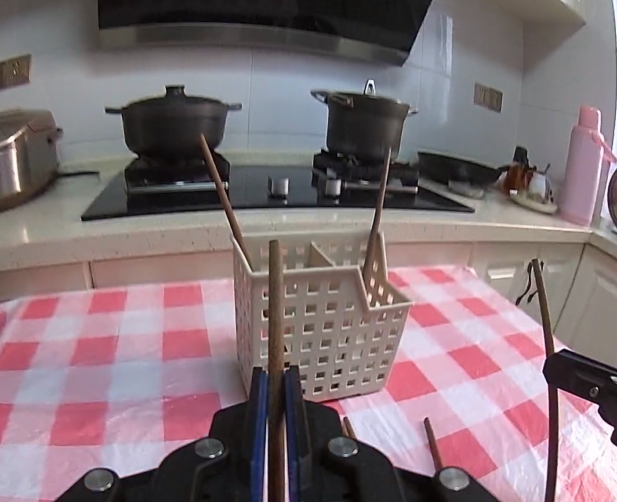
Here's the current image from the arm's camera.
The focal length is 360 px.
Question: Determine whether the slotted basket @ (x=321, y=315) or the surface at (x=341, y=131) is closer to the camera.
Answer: The slotted basket @ (x=321, y=315).

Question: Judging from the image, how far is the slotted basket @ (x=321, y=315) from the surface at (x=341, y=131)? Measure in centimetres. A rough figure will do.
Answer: 64 cm.

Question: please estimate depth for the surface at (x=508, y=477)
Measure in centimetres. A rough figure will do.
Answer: 24 cm.

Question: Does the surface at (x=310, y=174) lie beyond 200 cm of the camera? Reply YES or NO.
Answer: NO.

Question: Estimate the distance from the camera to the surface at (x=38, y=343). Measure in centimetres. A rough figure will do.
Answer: 35 cm.

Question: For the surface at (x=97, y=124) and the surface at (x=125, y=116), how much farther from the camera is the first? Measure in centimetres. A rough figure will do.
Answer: 24 cm.

